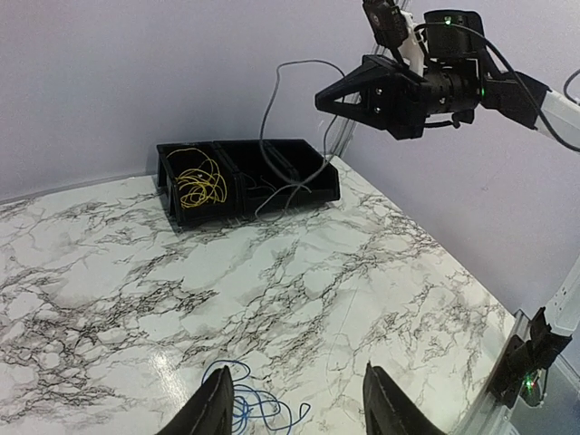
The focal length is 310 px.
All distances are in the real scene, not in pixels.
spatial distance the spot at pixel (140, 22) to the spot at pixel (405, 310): 689 millimeters.
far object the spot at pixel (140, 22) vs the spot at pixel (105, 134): The spot at pixel (105, 134).
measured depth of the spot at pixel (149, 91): 497 millimeters.
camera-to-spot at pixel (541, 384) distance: 439 millimeters.
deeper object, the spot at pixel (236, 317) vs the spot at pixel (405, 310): The spot at pixel (405, 310).
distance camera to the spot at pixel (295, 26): 584 millimeters.
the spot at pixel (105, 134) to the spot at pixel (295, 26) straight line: 460 millimeters.
